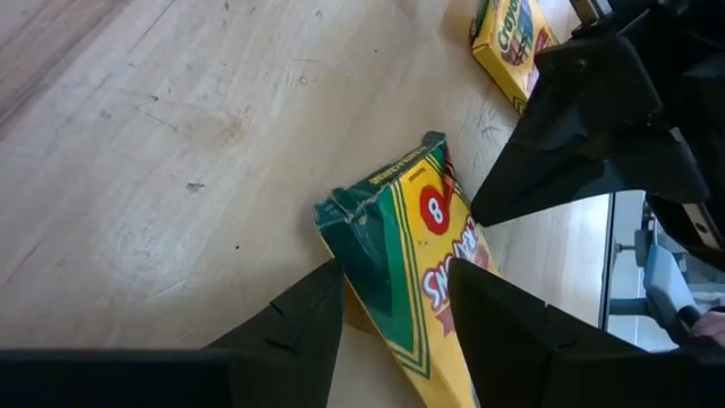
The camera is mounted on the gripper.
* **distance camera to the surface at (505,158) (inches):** 6
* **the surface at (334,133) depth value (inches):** 4
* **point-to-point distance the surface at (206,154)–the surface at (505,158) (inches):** 5
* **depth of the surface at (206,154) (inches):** 3
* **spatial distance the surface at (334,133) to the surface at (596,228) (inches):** 9
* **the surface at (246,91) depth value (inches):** 4
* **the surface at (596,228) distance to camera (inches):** 10
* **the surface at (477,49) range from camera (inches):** 7
